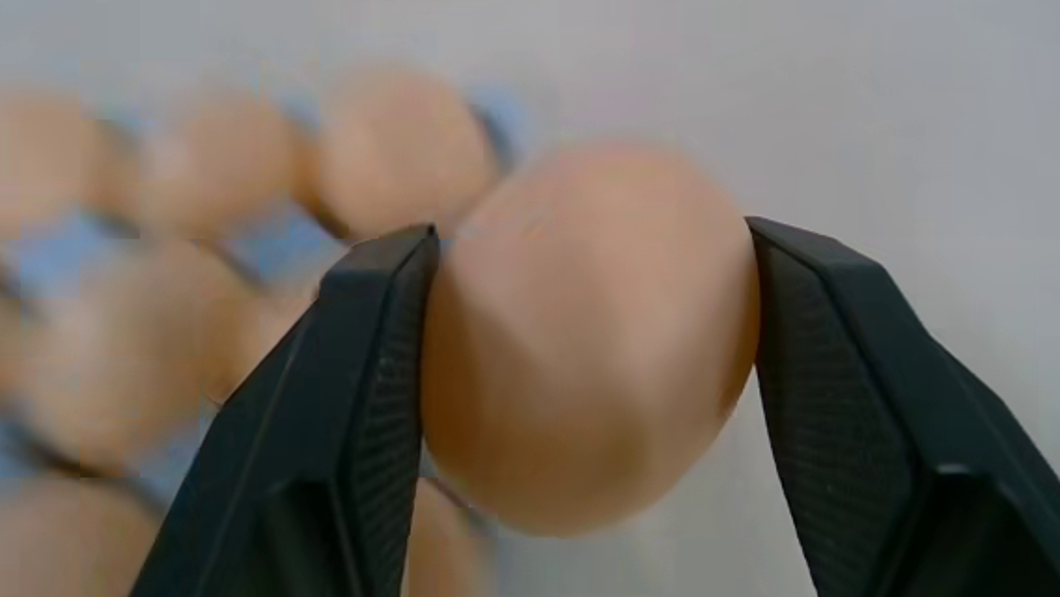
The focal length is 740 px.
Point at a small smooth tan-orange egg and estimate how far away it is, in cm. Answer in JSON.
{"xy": [588, 357], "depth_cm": 8.2}
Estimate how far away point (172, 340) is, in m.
0.127
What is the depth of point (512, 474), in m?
0.084
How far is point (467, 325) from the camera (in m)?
0.085
